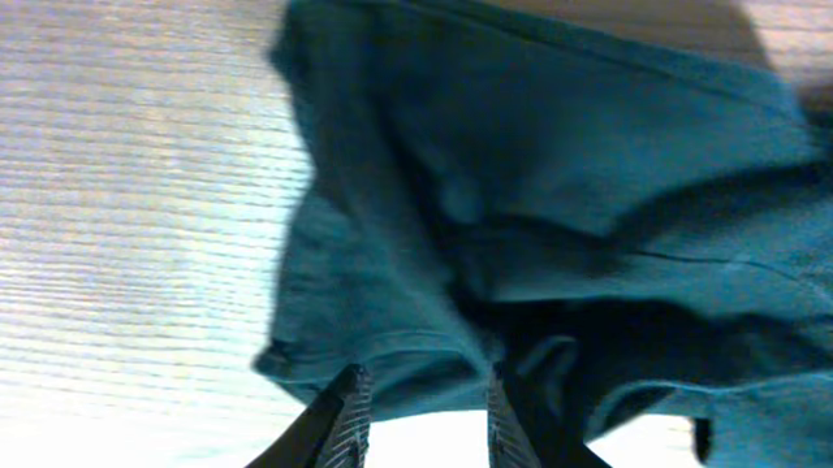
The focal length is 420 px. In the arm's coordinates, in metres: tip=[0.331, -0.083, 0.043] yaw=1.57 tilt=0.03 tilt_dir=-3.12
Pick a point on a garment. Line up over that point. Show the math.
Garment: pixel (570, 193)
Going straight down, the gripper lands at: (417, 278)
Offset right in the picture ≈ 0.047 m
Offset up in the picture ≈ 0.029 m
Picture right, in the arm's axes = (cos(yaw), sin(yaw)) = (cos(1.57), sin(1.57)) = (0.001, 1.000)
Picture up, in the arm's axes = (-sin(yaw), cos(yaw)) = (-1.000, 0.001)
Move = offset right * picture right + offset up * picture up = 0.047 * (0.001, 1.000) + 0.029 * (-1.000, 0.001) = (-0.029, 0.047) m
New position = tip + move = (0.331, -0.083) + (-0.029, 0.047) = (0.302, -0.036) m
Length of the move = sqrt((-0.029)^2 + 0.047^2) = 0.055 m
Lined up before moving (within 0.02 m)? 0.055 >= 0.02, so no
